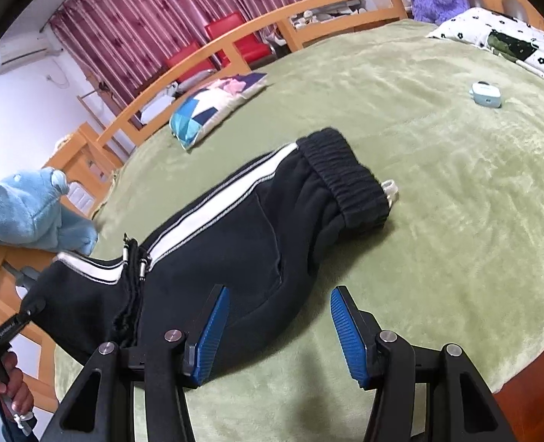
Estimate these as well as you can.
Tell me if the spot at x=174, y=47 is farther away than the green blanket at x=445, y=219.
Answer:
Yes
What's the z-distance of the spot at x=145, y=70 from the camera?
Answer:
177.4 centimeters
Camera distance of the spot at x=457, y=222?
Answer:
17.9 centimeters
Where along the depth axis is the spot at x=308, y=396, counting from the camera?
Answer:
15.6 centimeters
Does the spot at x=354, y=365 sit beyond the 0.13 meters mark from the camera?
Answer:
No
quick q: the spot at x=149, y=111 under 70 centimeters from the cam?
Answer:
No
